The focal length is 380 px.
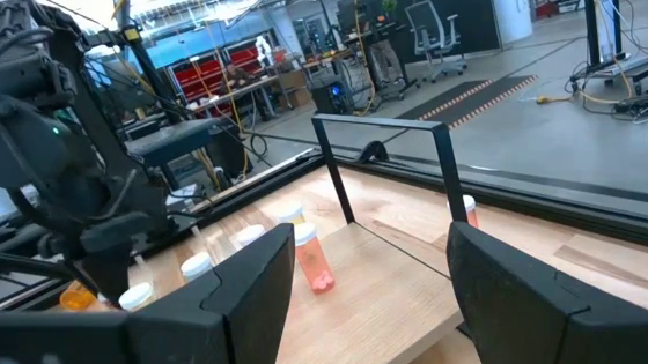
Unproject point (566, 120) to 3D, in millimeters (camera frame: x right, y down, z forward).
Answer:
(1613, -408, 2403)

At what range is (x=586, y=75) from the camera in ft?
8.557

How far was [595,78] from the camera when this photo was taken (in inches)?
104.73

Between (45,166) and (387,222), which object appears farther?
(387,222)

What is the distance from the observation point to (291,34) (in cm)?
472.8

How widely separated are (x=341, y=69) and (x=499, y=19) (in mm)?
1896

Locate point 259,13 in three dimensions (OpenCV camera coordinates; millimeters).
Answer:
(-784, -2074, 4556)

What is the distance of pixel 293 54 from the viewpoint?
185.02 inches

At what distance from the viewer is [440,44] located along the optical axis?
4.199 meters

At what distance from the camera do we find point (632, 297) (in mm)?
296

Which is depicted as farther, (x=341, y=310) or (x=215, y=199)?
(x=215, y=199)

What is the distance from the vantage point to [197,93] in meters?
4.241

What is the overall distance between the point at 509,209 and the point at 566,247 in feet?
0.314

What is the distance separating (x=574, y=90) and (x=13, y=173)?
3.238 metres

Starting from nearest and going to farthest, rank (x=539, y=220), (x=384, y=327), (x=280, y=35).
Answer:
(x=384, y=327) → (x=539, y=220) → (x=280, y=35)

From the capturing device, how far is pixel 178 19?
13.741 ft

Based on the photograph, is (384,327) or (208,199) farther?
(208,199)

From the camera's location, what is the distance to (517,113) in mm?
2775

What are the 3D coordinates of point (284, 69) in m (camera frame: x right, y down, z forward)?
(-0.490, -1.392, 4.620)

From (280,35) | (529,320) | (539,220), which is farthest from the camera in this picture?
(280,35)

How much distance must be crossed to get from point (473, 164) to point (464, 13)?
9.314ft

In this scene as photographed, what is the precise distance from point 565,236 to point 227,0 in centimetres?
468.8

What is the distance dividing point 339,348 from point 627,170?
2.047m
